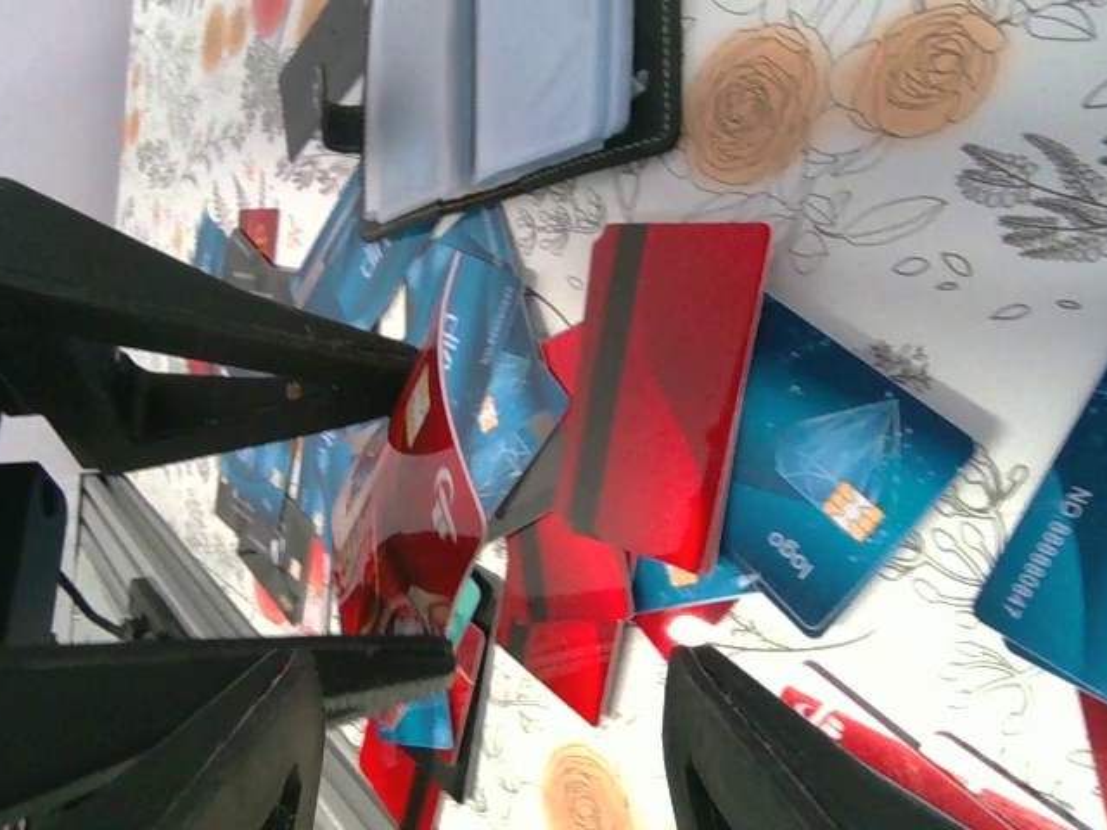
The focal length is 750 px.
Query: In Hebrew reading order, which of the red credit card at (675, 286) or the blue VIP card at (848, 457) would be read last?
Result: the red credit card
Query: If this photo were flipped upside down, would the red credit card at (675, 286) appear above the blue VIP card at (848, 457)?
Result: no
Query: Suppose the red credit card at (675, 286) stays put and the blue VIP card at (848, 457) is blown toward it. Would the blue VIP card at (848, 457) drift to the right in the photo?
Result: no
Query: After a quarter turn clockwise of the image, which of the blue VIP card at (848, 457) or the red credit card at (675, 286) lies closer to the left edge?
Result: the blue VIP card
